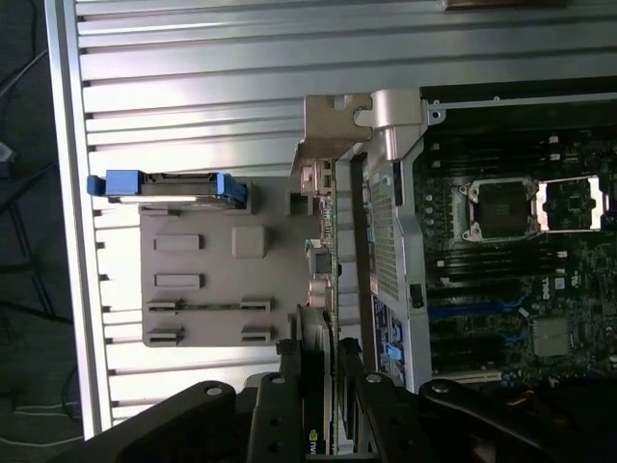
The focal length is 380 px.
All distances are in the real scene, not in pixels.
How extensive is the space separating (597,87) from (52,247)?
1503 millimetres

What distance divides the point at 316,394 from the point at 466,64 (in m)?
0.476

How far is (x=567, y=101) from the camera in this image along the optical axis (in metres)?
0.309

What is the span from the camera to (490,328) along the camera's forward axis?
46.1 cm

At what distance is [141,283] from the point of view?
1.525 ft

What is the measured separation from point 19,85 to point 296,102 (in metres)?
1.370

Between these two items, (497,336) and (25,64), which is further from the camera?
(25,64)

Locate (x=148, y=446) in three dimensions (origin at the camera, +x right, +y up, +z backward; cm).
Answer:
(-3.4, -4.5, -8.0)

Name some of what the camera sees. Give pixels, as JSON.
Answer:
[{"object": "gpu", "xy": [320, 265]}]

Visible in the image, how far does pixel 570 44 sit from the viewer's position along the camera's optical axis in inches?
18.72

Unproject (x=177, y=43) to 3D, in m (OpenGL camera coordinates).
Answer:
(-0.161, 0.240, -0.469)

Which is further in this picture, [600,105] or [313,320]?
[600,105]

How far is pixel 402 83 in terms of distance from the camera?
472 millimetres

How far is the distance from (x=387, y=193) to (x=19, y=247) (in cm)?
144.4

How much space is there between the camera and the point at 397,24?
0.470 m

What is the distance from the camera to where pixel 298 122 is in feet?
1.546

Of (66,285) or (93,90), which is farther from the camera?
(66,285)

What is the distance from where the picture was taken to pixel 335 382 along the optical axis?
0.139m
